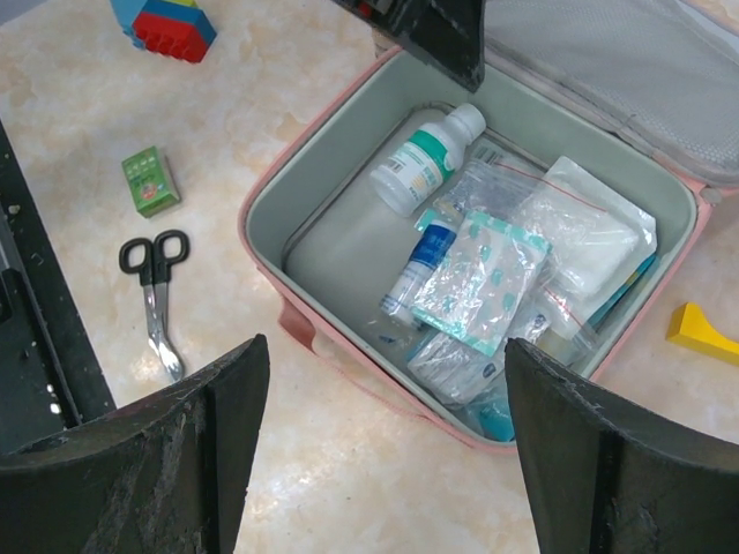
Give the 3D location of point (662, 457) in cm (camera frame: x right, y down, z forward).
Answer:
(3.9, 2.4, 6.3)

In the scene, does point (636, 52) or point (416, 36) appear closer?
point (416, 36)

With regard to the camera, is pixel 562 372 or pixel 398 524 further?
pixel 398 524

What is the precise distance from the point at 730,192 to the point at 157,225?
0.45 meters

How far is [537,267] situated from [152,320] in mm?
312

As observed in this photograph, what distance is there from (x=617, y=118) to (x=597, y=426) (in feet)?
0.97

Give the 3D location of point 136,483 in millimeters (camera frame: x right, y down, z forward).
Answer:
(-34, 30, 75)

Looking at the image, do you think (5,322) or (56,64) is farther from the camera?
(56,64)

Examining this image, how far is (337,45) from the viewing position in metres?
0.49

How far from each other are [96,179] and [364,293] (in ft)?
0.95

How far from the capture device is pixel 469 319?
1.112ft

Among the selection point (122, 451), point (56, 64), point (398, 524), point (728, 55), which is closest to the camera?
point (122, 451)

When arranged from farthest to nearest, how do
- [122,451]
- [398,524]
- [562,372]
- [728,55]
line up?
[728,55], [398,524], [562,372], [122,451]

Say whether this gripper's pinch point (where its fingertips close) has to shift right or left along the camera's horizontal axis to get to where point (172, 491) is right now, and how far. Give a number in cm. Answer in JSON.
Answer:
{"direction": "left", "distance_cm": 3.9}

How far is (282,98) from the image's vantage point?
483 mm

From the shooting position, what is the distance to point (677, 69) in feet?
1.20

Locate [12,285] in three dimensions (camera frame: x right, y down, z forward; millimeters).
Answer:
(-319, 8, 463)

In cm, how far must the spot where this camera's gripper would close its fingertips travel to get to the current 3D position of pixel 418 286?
21.4

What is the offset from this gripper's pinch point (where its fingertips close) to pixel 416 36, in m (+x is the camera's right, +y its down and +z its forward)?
(0.020, -0.149, 0.115)

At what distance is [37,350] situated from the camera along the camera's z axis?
43.8cm

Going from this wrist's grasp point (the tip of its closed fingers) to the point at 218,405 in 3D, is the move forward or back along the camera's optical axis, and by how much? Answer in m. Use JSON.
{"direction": "back", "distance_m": 0.041}

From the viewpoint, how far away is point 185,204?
1.517ft

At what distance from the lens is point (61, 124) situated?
51.8 centimetres

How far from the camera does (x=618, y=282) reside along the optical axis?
0.34 meters

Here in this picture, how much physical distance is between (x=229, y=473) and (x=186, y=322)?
1.096 ft

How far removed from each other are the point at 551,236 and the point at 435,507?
21.0 centimetres

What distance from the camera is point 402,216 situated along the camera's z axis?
40.8 cm
